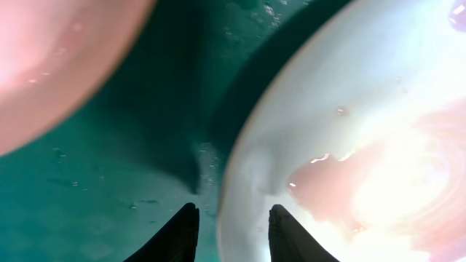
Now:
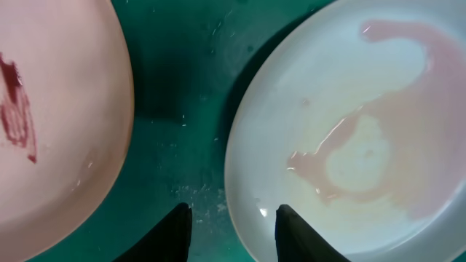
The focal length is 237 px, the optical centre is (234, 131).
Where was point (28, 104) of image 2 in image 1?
out of view
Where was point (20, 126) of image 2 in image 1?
out of view
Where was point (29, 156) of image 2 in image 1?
out of view
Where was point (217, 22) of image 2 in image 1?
out of view
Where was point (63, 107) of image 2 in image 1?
out of view
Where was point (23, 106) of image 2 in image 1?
out of view
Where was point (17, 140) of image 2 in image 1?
out of view
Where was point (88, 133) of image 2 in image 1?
out of view
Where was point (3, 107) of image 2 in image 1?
out of view
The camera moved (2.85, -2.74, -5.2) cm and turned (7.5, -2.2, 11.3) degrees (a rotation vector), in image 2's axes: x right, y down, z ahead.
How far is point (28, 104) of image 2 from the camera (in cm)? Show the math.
In image 1: out of view, so can't triangulate
Depth ≈ 11.4 cm
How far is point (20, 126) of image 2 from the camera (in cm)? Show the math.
In image 1: out of view, so can't triangulate
Depth ≈ 11.7 cm
